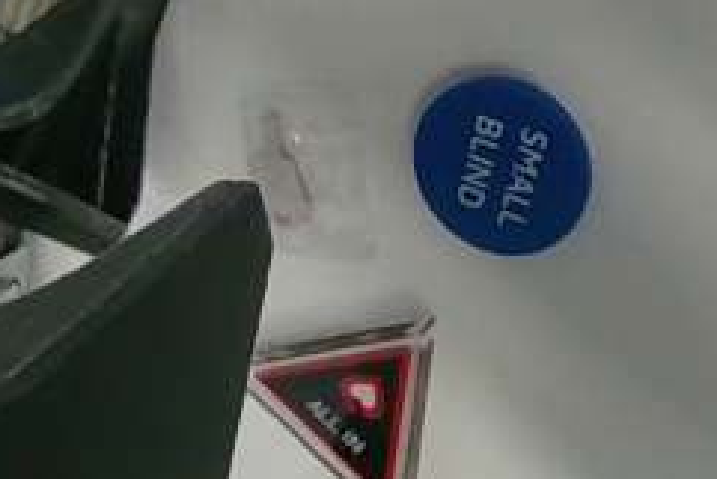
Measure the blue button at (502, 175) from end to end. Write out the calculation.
Physical size ≈ 4.8 cm
Edge pixels: (502, 78), (502, 254)
Size in pixels = 254 − 78 = 176 px
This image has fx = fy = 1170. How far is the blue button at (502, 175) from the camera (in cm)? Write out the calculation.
Distance = focal length × physical size / size in pixels = 1170 × 4.8 / 176 = 31.9 cm
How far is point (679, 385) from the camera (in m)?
0.304
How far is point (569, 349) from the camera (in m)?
0.313
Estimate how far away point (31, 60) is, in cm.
25.0
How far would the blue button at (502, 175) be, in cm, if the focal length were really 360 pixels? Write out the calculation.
Distance = focal length × physical size / size in pixels = 360 × 4.8 / 176 = 9.8 cm
